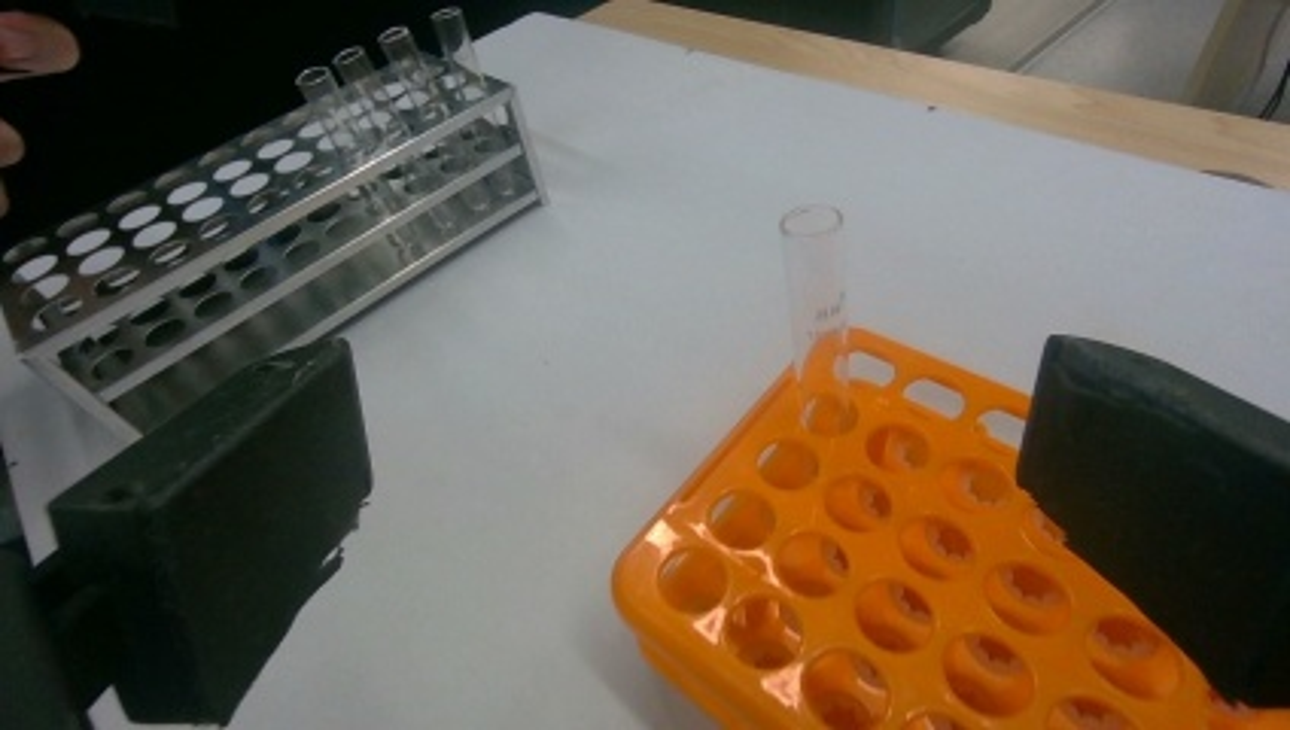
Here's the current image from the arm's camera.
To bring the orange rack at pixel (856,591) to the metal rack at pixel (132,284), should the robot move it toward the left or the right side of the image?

left

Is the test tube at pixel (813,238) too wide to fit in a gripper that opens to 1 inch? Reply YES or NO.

NO

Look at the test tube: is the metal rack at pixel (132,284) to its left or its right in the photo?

left

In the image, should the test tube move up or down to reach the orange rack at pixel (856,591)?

down

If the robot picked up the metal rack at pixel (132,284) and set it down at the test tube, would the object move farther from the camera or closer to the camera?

closer

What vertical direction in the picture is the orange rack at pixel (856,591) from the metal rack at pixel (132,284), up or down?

down

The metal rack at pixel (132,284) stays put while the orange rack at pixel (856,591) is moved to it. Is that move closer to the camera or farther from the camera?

farther

